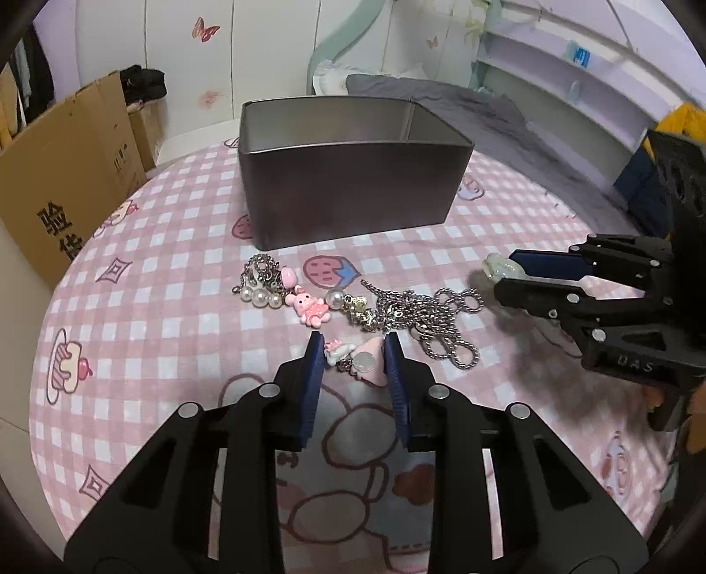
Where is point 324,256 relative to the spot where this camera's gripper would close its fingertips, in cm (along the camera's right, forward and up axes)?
(-1.8, 3.3, 4.5)

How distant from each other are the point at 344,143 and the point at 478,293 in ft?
0.383

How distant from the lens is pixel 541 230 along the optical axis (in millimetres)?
215

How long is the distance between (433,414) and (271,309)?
96mm

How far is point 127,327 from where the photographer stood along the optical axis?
0.113 m

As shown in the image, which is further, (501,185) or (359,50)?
(359,50)

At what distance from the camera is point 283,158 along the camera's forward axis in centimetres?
11.8

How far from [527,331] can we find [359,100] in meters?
0.207

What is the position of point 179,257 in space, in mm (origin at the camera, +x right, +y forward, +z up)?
(-112, 149, 10)

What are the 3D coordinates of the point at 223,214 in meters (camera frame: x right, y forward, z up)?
(-0.095, 0.177, 0.042)

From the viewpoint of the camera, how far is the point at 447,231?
19.2 cm

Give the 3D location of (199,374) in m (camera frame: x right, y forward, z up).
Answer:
(-0.074, 0.108, -0.048)

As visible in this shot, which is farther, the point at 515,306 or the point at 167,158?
the point at 167,158

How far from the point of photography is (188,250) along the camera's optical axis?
15.3cm

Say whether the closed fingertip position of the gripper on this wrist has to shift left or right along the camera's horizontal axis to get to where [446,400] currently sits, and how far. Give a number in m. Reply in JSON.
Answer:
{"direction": "right", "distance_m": 0.027}

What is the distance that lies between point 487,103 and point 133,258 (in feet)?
5.145

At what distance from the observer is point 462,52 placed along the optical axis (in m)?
1.194

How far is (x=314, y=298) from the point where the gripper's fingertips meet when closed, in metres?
0.031

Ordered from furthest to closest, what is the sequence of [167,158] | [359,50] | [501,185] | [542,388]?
[359,50], [167,158], [501,185], [542,388]

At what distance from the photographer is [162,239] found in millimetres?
156

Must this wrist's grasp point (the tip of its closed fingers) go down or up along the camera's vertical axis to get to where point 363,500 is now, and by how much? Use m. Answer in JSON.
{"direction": "down", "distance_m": 0.059}

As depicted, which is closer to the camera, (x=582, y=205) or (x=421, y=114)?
(x=421, y=114)

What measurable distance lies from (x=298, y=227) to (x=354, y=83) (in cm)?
113.4

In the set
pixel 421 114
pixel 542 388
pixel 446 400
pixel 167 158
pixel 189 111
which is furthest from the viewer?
pixel 189 111

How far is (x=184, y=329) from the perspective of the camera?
12.1cm

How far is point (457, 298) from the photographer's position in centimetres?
15.3

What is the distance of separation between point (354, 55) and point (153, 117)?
0.978 m
